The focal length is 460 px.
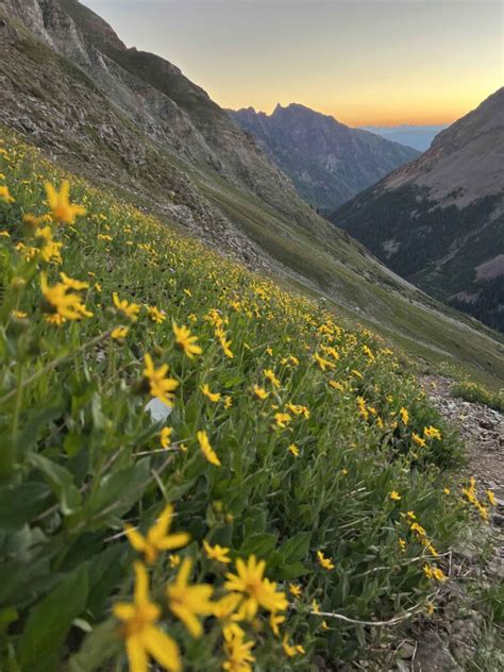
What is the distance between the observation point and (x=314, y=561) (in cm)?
397

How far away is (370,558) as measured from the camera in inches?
160

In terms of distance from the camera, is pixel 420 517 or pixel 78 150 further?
pixel 78 150

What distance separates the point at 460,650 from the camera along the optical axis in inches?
157

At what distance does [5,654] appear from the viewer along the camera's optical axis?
6.56 feet

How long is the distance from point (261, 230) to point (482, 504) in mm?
72051

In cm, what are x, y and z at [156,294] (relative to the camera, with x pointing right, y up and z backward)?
(-160, 71, -778)

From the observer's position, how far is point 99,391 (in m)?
2.68

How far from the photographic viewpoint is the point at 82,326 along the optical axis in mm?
4918

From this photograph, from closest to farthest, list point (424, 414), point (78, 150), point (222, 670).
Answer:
1. point (222, 670)
2. point (424, 414)
3. point (78, 150)

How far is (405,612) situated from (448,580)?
1337 millimetres

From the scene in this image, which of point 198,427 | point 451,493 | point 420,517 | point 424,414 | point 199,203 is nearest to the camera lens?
point 198,427

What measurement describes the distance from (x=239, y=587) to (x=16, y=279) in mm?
1818

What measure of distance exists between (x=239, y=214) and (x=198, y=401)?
76280 mm

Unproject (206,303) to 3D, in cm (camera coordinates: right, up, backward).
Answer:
(-79, 57, -811)

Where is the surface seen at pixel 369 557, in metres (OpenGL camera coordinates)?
(1.03, -1.94, -4.05)

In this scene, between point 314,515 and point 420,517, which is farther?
point 420,517

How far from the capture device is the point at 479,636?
421 centimetres

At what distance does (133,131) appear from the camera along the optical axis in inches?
2414

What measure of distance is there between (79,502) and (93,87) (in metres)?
66.3

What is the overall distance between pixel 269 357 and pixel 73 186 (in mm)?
9732

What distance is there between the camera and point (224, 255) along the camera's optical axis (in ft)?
109
